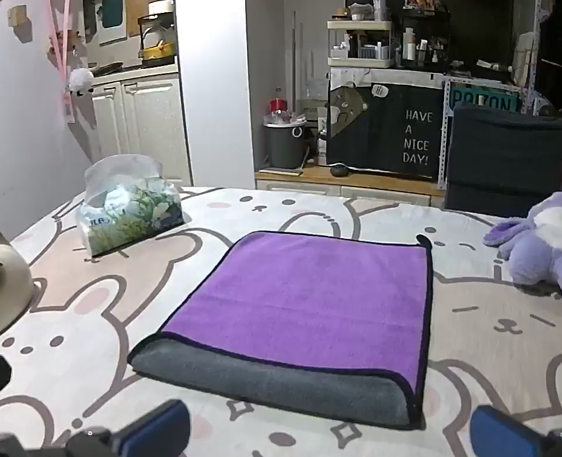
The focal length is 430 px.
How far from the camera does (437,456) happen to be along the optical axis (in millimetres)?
311

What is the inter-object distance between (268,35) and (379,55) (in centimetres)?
68.0

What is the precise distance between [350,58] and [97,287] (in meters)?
1.961

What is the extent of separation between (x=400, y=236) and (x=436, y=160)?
1.697m

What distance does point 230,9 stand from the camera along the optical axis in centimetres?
213.6

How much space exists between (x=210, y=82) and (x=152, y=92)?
0.431 metres

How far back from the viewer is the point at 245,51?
2.222 metres

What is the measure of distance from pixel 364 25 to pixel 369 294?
1.936m

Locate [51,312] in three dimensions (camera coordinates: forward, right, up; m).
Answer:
(0.543, -0.327, -0.103)

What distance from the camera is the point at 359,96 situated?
222.6cm

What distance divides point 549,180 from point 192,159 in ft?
6.639

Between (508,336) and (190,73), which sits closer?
(508,336)

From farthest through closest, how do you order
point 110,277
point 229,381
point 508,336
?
point 110,277, point 508,336, point 229,381

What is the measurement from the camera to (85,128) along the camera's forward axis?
133.7cm

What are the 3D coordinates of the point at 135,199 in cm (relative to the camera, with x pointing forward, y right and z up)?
(69.4, -24.2, 5.4)

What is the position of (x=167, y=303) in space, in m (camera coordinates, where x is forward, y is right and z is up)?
(0.543, -0.147, -0.092)

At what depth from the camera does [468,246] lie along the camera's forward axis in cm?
62.5

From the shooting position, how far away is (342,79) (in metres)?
2.227

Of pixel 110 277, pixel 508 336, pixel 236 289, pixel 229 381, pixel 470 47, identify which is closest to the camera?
pixel 229 381

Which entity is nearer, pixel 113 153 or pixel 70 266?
pixel 70 266

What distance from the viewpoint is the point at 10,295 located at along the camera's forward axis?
527 millimetres

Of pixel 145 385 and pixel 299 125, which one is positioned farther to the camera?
pixel 299 125

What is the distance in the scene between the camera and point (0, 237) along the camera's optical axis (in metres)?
0.545
